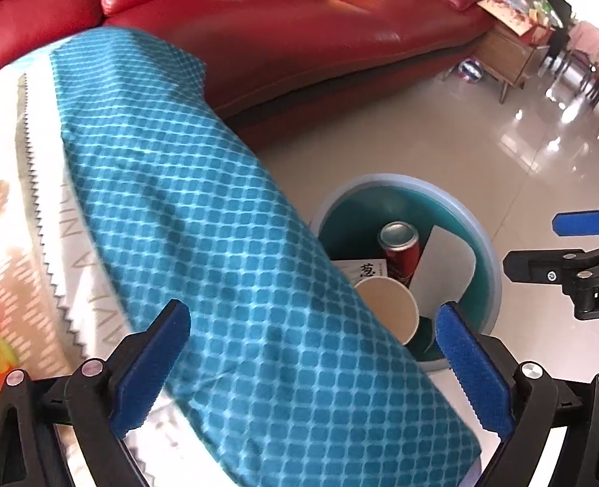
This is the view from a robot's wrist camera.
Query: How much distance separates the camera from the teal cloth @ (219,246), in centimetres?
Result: About 21.2 cm.
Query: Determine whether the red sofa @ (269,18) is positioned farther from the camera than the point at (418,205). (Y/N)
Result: Y.
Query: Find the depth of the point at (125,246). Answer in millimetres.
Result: Approximately 200 mm.
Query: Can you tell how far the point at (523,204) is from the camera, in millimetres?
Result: Close to 991 mm.
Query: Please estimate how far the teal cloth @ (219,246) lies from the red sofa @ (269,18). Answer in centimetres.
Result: It's about 64.6 cm.
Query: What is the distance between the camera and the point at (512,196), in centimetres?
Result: About 100.4 cm.
